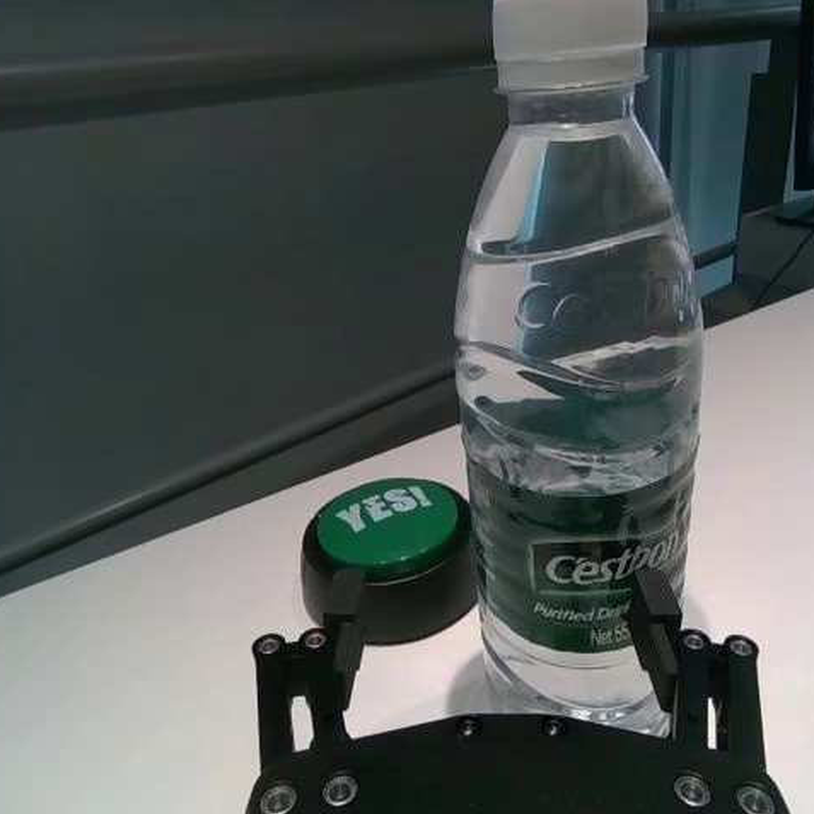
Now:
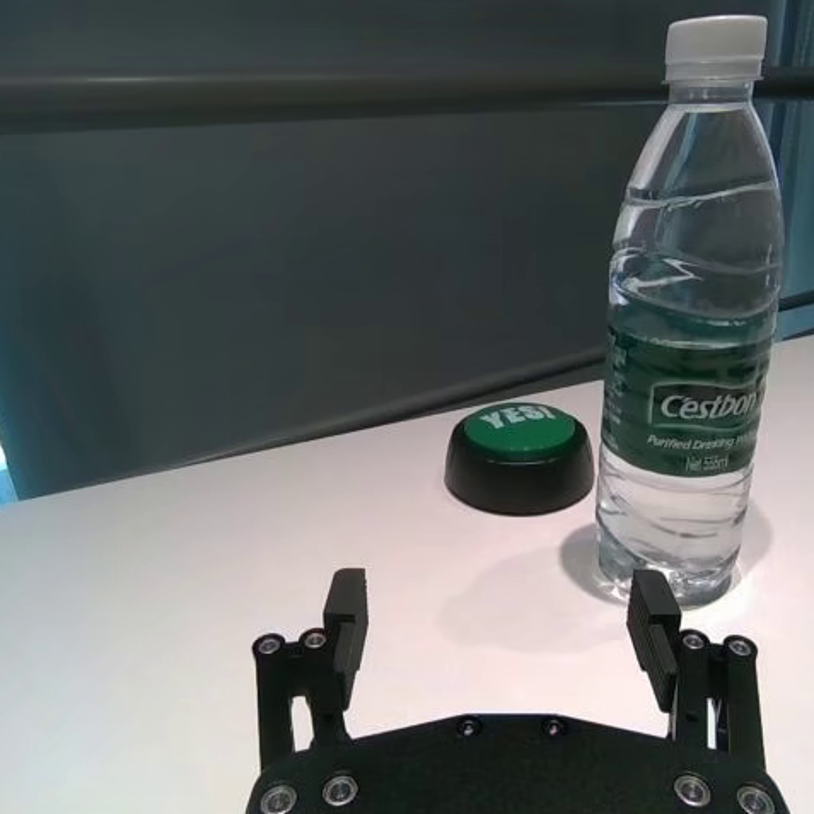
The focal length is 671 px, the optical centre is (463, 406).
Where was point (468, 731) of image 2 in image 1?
on the gripper
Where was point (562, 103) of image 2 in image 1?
[428, 71]
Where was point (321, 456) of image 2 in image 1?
[149, 570]
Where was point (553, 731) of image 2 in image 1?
on the gripper
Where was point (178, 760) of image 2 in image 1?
out of view
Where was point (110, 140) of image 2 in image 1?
out of view
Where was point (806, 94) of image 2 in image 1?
[695, 41]
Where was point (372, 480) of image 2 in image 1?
[212, 603]
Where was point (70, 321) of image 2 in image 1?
out of view
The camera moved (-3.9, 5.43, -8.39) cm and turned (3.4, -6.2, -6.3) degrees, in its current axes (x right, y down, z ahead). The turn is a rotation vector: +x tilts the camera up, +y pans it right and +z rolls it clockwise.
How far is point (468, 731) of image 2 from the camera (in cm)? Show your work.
In image 1: it moves with the camera, so can't triangulate
Estimated depth ≈ 10.6 cm
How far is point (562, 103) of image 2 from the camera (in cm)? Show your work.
In image 1: (428, 71)
Lens distortion: small
Corrected for the turn = (428, 71) rotated by (-3.4, 6.2, 6.3) degrees = (534, 121)
Shift in x = 534 − 562 = -28 px
Pixels from centre = 534 − 463 = 71 px
Depth = (focal length × move right − pixels from centre × move ahead) ÷ shift = (671 × (-3.9) − 71 × (-8.39)) ÷ (-28) = (-2616.9 − (-595.69)) ÷ (-28) = -2021.21 ÷ (-28) = 72.2 cm
